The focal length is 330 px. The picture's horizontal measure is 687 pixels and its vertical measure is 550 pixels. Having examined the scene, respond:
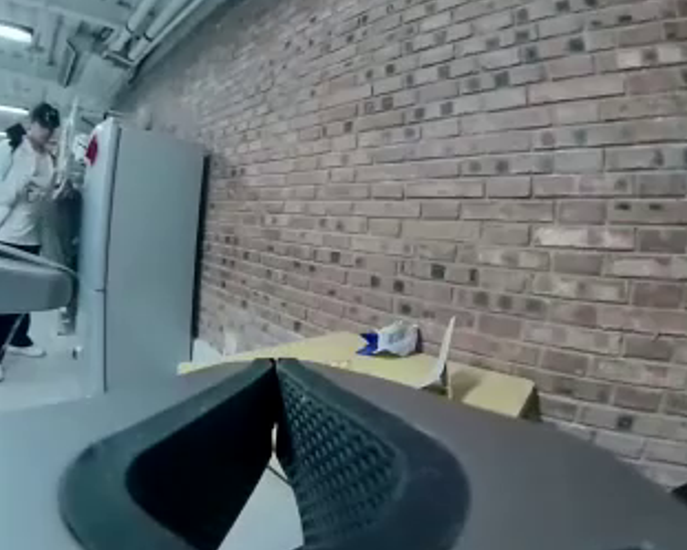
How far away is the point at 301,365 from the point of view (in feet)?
0.378

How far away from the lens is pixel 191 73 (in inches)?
74.50

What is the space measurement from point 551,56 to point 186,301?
1.914m

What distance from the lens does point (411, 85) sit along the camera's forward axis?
952 mm

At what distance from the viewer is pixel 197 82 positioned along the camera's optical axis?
1819 mm

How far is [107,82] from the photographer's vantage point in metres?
2.701

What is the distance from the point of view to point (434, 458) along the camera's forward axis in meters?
0.070

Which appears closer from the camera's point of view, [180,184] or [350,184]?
[350,184]

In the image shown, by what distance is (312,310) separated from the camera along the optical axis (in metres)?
1.297

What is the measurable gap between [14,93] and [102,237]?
4.214 m

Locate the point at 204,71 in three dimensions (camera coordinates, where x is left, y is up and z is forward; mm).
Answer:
(888, 1308, 1770)

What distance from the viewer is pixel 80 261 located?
60.25 inches

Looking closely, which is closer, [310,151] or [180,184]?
[310,151]

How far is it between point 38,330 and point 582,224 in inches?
131.61

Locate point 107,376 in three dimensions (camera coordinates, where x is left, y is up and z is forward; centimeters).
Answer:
(115.2, -57.4, 145.1)

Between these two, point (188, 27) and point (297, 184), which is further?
point (188, 27)

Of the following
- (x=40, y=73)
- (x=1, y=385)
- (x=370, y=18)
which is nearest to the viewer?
(x=370, y=18)

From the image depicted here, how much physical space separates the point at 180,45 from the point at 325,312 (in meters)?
2.406

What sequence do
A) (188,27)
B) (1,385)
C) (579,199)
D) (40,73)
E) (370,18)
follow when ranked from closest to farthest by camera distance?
(579,199) < (370,18) < (1,385) < (188,27) < (40,73)

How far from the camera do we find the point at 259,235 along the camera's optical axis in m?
1.471

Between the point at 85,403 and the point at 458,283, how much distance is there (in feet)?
3.131

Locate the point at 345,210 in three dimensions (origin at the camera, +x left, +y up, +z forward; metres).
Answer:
(-0.011, 0.222, 1.166)

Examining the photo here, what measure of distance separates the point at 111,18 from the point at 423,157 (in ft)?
9.499
